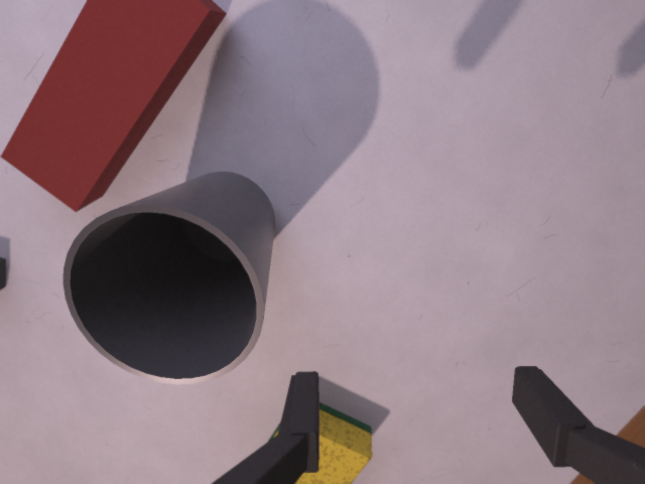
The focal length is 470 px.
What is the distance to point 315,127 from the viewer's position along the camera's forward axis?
0.260 meters

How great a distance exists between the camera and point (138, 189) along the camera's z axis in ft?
0.926

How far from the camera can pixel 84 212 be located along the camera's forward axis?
0.291 m

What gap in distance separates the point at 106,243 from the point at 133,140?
0.241 ft

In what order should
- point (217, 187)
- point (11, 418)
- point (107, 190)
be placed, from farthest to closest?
point (11, 418), point (107, 190), point (217, 187)

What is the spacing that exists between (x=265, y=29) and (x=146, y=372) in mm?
176

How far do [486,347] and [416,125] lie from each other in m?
0.150

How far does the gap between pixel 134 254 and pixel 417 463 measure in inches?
9.90

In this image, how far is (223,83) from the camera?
25.5cm

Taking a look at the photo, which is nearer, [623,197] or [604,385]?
[623,197]

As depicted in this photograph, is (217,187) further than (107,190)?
No

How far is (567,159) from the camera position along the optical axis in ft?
0.839

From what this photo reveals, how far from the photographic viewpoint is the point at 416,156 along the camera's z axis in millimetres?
262

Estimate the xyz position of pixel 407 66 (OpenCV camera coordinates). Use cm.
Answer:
(4.4, -9.0, 24.4)

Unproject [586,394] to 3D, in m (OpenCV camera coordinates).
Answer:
(0.174, 0.101, 0.313)

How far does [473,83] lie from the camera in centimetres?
24.5

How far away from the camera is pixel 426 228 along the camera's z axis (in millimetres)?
277
